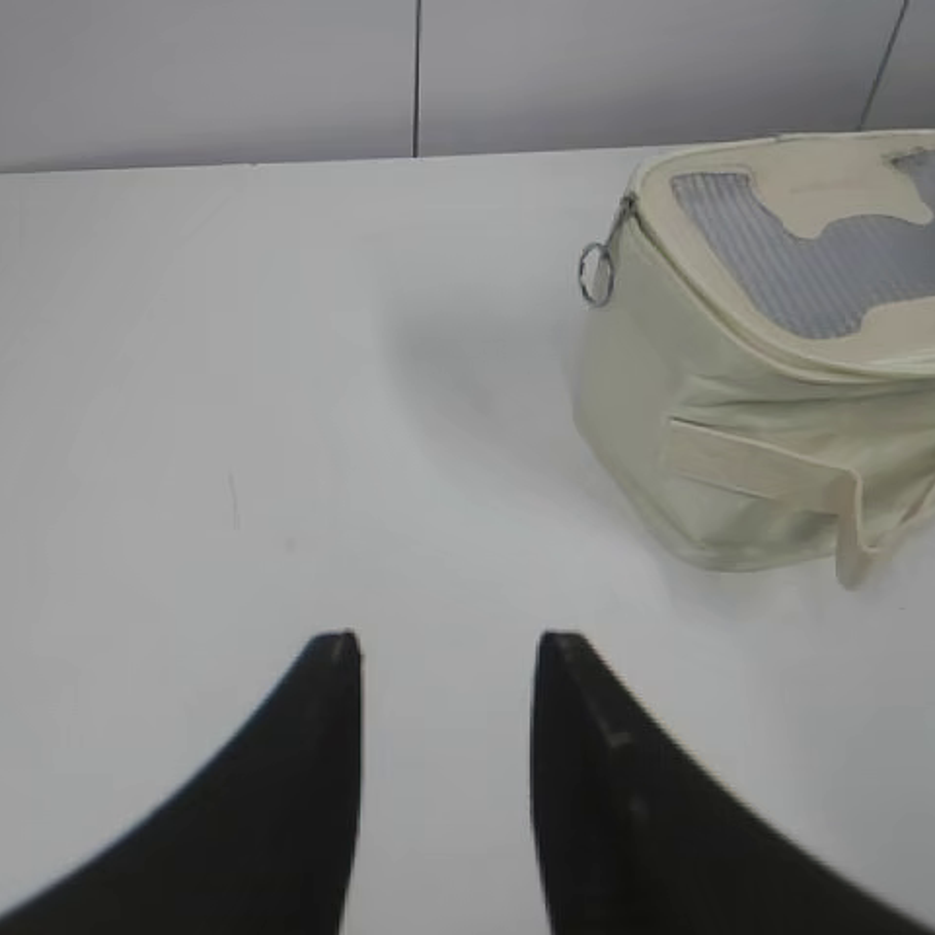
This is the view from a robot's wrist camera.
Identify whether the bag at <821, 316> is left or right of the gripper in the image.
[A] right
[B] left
A
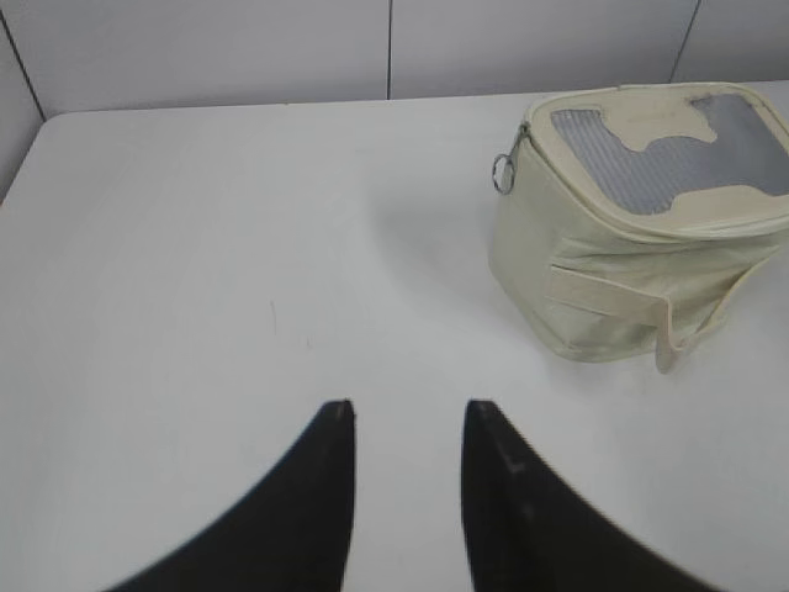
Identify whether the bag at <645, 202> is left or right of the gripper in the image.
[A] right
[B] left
A
